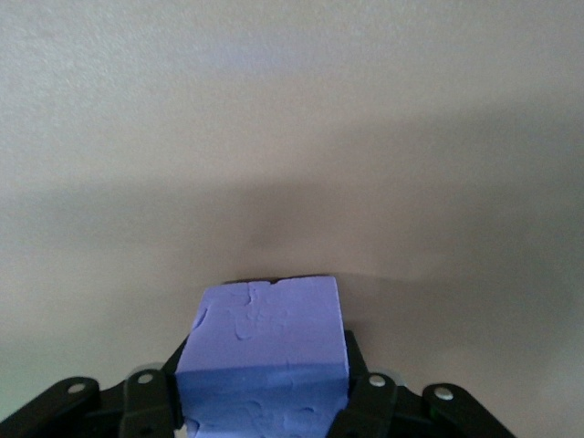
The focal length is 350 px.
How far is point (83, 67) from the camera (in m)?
0.137
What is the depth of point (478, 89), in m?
0.134
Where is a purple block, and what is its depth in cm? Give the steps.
Position in the image: (262, 371)
Edge pixels: (181, 357), (346, 357)
Apparent span = 346 − 181 = 165 px
Real span ≈ 5.5 cm
Distance from the camera = focal length × real span ÷ apparent span = 350 × 5.5 ÷ 165 = 11.7 cm
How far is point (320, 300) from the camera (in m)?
0.145
